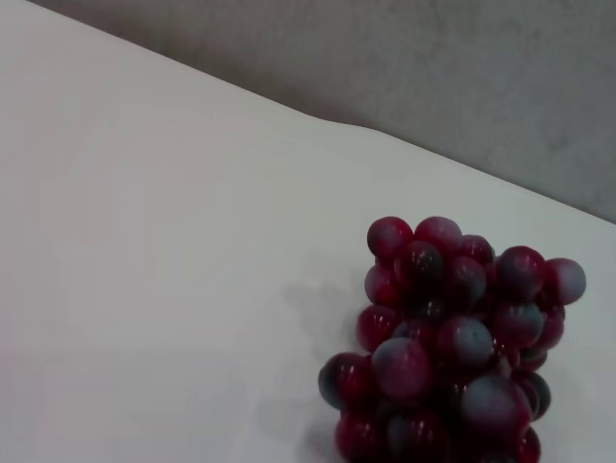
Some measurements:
Does the camera see the surface at (253,133) at a greater distance than the surface at (606,330)? Answer: Yep.
What's the depth of the surface at (486,17) in this frame in millimeters? Answer: I'd estimate 415 mm.
Measure how far the surface at (378,332) and the surface at (606,330) are from each other. Give it in millimeters. Answer: It comes to 173 mm.
Where along the depth axis is the surface at (378,332), counting from the camera in millimeters? Answer: It's 233 mm away.
How far is the surface at (213,91) from the surface at (222,198) in millimeters? Answer: Best guess: 146 mm.
Tell me the distance between the camera and the surface at (454,177). Give it in millimeters. Answer: Around 441 mm.
